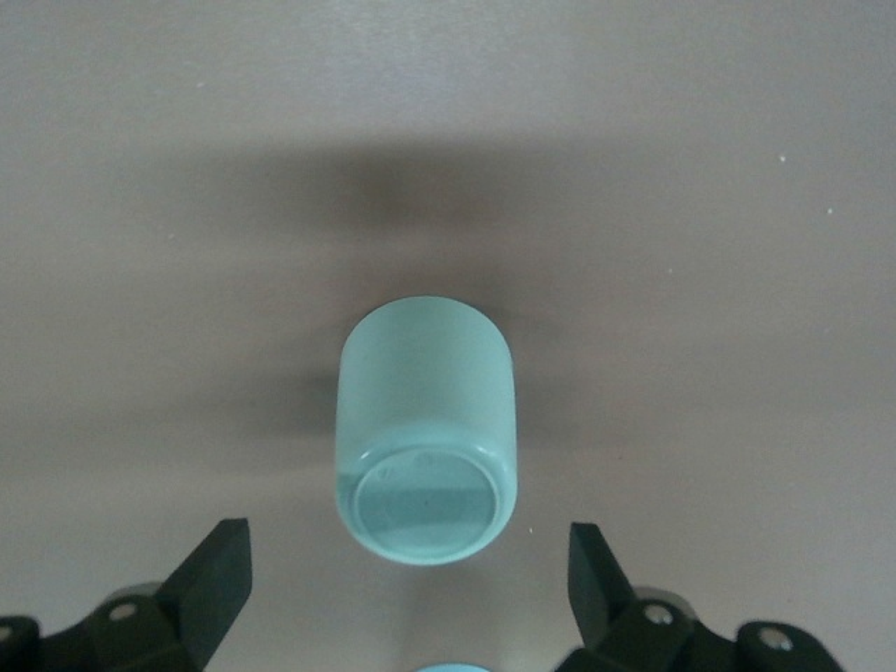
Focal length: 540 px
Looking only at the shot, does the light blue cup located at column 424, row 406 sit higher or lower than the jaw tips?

higher

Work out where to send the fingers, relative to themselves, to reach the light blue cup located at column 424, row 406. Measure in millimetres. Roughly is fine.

right: 3 mm; up: 38 mm; forward: 6 mm

